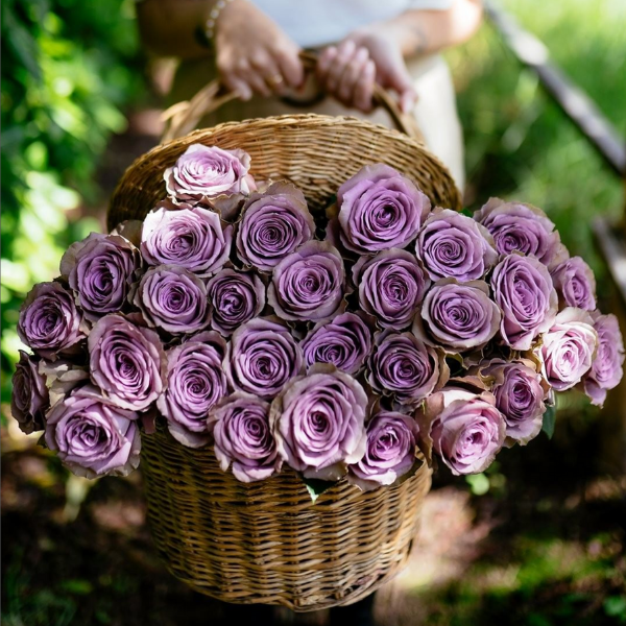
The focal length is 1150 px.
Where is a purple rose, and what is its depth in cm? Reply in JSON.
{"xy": [193, 387], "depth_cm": 90.5}
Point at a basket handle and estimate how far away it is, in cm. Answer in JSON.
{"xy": [220, 96], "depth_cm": 116.2}
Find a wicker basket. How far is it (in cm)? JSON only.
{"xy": [280, 507], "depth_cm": 95.1}
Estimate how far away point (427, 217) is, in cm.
96.6
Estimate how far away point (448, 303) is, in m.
0.911
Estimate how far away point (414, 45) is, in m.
1.203
